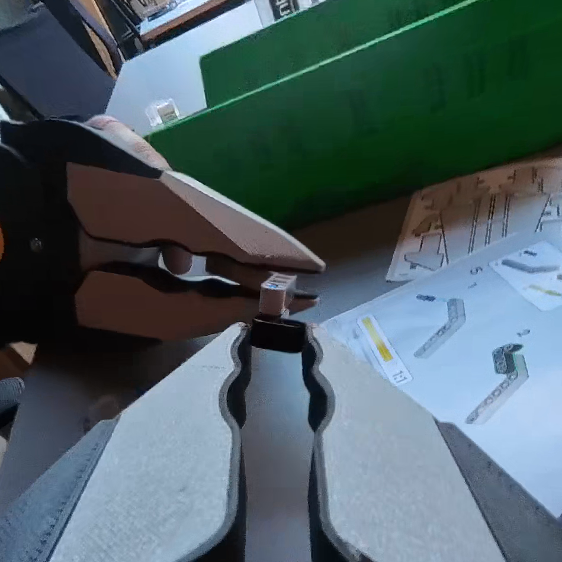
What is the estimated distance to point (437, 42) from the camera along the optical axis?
307 mm

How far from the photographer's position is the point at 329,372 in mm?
108

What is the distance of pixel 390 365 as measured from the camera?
0.23 m

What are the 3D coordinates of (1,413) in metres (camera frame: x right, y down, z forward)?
(-0.296, 0.144, 0.485)

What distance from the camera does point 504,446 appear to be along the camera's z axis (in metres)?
0.16

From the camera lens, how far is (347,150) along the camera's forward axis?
348 mm

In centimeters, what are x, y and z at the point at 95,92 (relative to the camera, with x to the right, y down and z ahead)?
(-50.5, -48.4, 142.1)

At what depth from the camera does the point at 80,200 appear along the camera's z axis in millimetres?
189

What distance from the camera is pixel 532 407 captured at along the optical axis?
17.2 centimetres

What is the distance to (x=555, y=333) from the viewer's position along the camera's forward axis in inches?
8.14

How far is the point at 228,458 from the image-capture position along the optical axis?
0.268 feet

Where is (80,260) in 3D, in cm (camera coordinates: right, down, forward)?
(-8.3, -0.6, 20.4)
